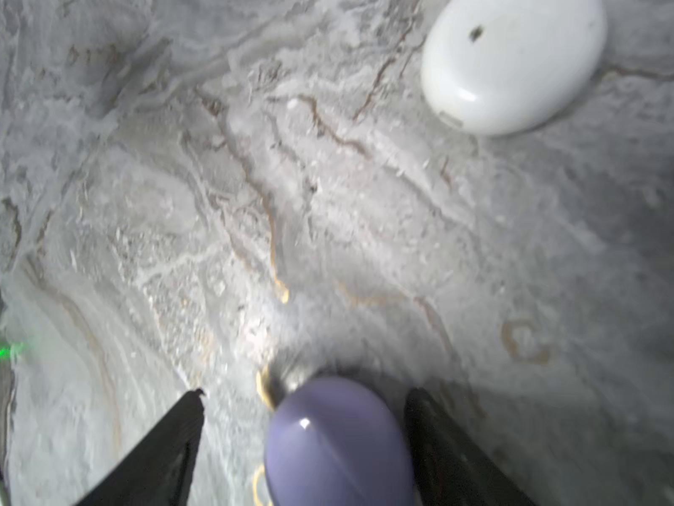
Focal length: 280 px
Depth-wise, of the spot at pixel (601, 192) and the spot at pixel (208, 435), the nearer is the spot at pixel (601, 192).
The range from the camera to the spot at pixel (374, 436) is 86 millimeters.
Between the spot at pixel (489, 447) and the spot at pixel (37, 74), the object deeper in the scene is the spot at pixel (37, 74).
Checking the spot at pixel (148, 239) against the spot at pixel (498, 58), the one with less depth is the spot at pixel (498, 58).
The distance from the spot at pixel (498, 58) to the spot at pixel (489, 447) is 112 millimeters.
